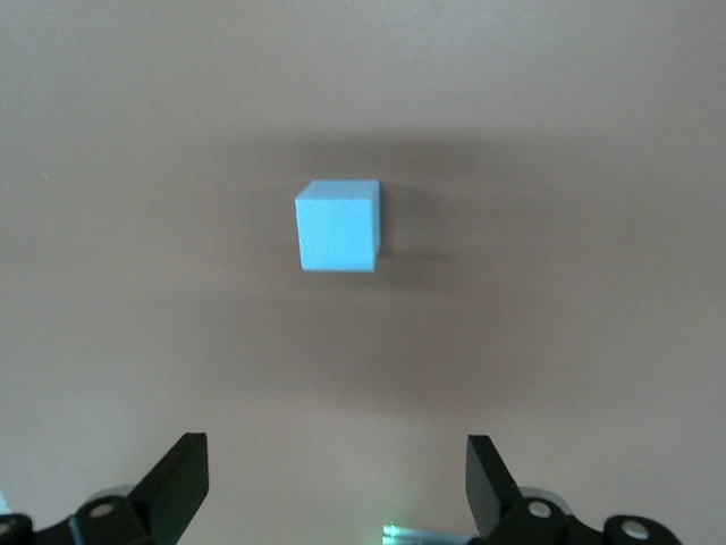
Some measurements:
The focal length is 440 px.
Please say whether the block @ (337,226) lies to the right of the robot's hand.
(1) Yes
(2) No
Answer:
(2) No
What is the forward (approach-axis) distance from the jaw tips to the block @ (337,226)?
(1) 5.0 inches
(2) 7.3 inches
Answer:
(2) 7.3 inches
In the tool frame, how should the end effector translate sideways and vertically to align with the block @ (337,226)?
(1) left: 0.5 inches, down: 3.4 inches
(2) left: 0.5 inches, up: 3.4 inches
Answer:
(2) left: 0.5 inches, up: 3.4 inches
